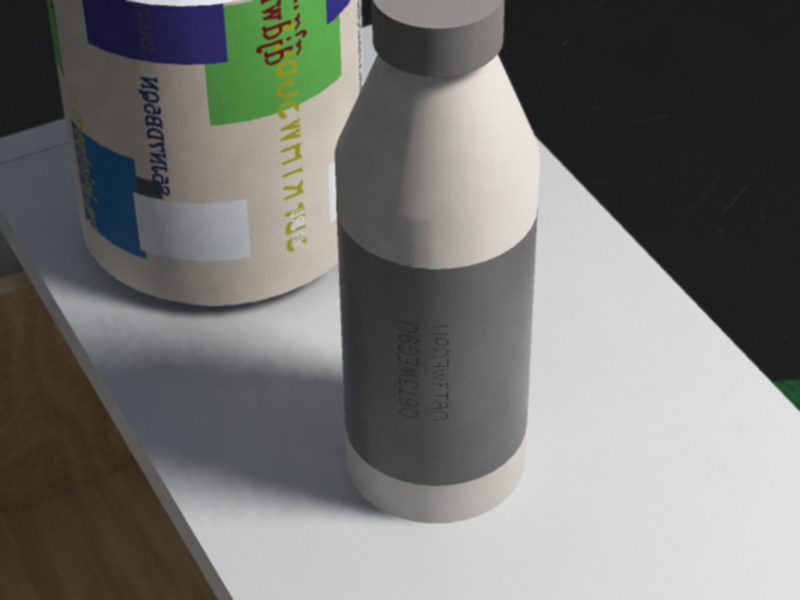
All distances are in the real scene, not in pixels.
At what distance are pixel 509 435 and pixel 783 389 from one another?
0.447 meters

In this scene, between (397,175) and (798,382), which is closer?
(397,175)

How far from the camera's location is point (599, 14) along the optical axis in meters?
1.243

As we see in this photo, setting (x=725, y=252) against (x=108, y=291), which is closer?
(x=108, y=291)

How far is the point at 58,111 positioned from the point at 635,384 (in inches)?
26.84

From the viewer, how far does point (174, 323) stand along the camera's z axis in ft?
1.912

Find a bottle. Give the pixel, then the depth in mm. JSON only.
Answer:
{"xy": [436, 264], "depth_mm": 461}

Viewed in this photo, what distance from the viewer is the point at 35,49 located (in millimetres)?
1220

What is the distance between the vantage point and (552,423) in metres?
0.550

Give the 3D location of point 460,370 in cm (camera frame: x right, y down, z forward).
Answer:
(1.5, 1.8, 48.6)

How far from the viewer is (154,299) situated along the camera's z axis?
0.591m

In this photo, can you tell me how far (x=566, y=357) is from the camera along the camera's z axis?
1.871 feet

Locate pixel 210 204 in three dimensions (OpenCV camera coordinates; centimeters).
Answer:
(-5.4, -2.7, 55.4)

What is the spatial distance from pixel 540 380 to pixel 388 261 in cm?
11.2

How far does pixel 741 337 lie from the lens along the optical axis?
3.343ft

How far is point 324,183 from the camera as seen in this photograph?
0.568 meters

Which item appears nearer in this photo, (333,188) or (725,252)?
(333,188)

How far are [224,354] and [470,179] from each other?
14.7 centimetres
